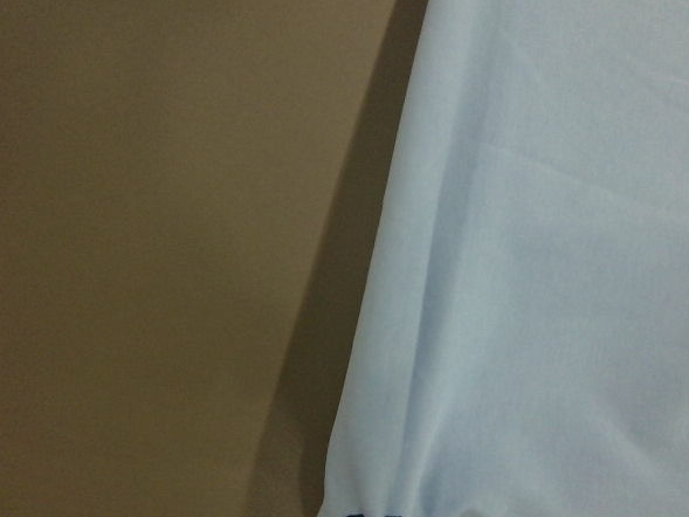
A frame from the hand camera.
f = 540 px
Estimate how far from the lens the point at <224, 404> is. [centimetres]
18.3 centimetres
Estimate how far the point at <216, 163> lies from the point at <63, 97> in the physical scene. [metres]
0.056 metres
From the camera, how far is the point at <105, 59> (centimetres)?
18.6 centimetres
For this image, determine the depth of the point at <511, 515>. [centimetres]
18.6 centimetres
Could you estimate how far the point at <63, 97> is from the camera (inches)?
7.2 inches
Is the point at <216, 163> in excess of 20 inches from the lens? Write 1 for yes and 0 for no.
0
